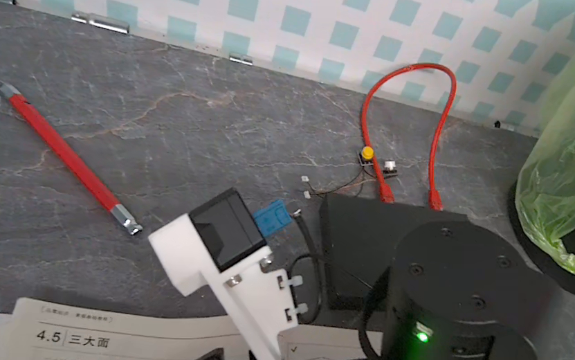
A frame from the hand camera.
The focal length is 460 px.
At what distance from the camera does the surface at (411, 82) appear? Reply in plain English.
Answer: Seen from the camera, the surface at (411, 82) lies at a depth of 62.9cm.
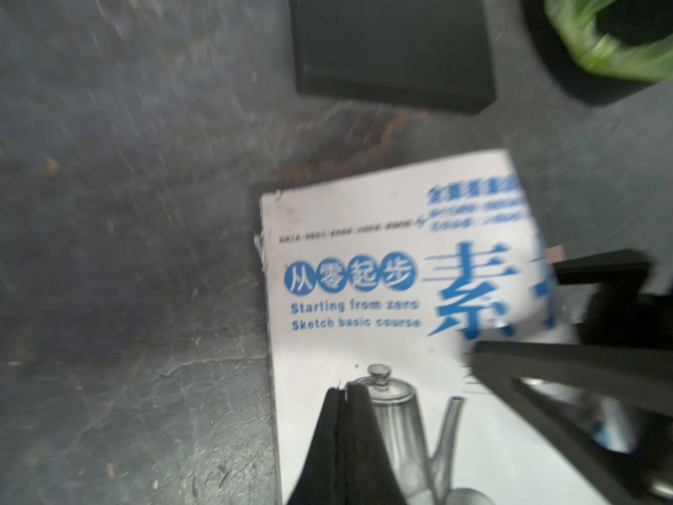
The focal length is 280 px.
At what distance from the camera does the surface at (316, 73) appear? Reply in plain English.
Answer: Seen from the camera, the surface at (316, 73) lies at a depth of 17.5cm.
